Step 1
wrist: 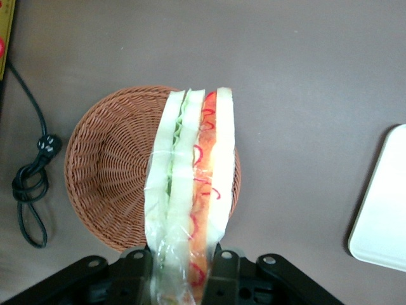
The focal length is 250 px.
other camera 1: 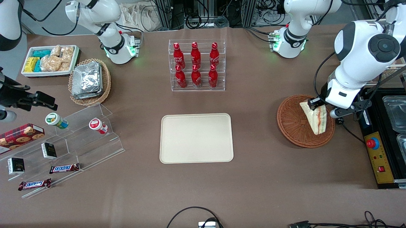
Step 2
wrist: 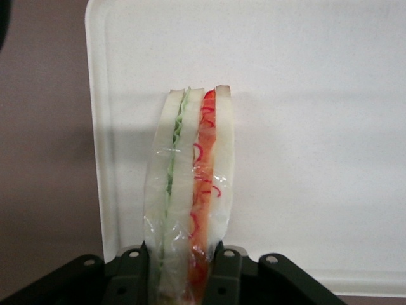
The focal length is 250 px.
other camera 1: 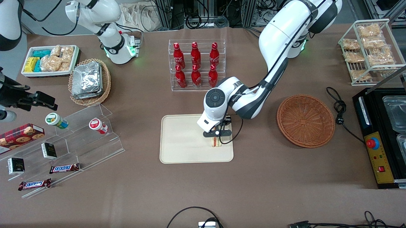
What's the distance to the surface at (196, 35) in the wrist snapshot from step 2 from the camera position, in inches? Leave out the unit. 7.8
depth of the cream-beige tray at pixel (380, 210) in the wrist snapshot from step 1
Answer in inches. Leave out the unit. 18.0
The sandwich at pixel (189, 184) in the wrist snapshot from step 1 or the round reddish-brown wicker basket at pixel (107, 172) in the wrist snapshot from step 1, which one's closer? sandwich
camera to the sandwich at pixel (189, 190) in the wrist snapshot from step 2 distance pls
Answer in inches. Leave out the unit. 5.0
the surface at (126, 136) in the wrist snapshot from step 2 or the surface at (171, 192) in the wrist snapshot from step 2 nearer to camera surface at (171, 192) in the wrist snapshot from step 2
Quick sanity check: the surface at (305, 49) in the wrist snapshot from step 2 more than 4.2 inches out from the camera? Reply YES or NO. YES
